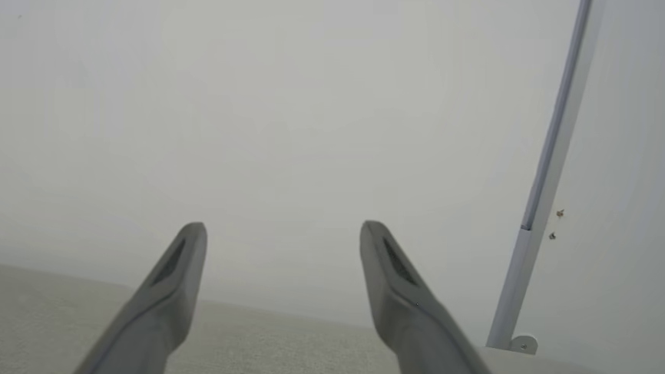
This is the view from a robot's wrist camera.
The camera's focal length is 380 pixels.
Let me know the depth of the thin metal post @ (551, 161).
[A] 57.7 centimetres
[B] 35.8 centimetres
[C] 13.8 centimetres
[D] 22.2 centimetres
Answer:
A
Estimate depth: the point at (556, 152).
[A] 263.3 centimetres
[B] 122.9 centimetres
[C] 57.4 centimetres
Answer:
C
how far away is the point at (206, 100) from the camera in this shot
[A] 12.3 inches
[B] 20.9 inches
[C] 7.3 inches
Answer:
B
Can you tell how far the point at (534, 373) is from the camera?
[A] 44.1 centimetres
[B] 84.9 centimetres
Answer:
A
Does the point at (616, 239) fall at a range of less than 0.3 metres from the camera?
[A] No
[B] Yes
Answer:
A
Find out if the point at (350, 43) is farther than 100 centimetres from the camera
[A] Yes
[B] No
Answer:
B
